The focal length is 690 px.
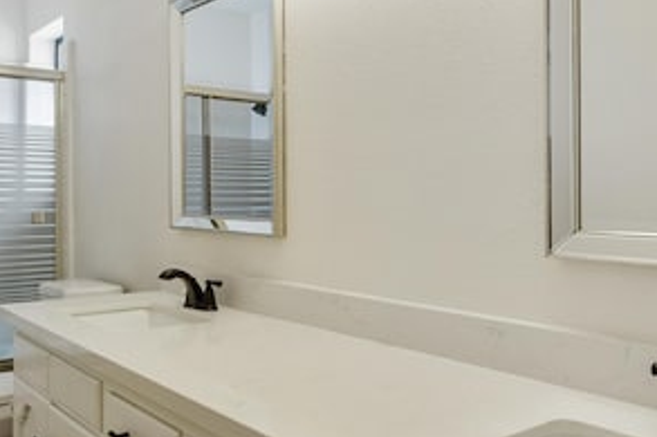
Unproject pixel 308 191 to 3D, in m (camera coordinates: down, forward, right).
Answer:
(-0.07, 1.84, -0.05)

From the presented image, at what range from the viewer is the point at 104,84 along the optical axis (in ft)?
9.79

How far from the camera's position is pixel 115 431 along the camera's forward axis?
1.43 meters

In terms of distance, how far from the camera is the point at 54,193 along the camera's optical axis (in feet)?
11.1

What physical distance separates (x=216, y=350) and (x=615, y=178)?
880mm

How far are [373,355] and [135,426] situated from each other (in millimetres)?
503

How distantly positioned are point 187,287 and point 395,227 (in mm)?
871

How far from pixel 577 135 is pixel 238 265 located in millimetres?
1181

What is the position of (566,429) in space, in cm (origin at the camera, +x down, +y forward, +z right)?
(32, 104, 36)

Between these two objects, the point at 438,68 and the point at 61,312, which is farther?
the point at 61,312

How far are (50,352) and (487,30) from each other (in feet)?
4.36

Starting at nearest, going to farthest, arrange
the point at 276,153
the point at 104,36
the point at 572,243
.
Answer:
the point at 572,243 → the point at 276,153 → the point at 104,36

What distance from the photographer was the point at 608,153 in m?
1.17

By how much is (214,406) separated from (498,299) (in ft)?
1.94

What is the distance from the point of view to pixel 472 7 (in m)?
1.39

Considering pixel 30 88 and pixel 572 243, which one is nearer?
pixel 572 243

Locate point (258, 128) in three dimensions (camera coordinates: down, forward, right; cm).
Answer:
(-26, 201, -21)

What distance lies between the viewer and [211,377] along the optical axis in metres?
1.26

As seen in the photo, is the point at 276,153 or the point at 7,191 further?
the point at 7,191

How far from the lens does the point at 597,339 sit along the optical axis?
3.84ft

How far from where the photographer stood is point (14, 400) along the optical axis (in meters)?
2.08

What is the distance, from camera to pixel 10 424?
7.88 ft

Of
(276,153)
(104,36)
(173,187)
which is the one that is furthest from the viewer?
(104,36)
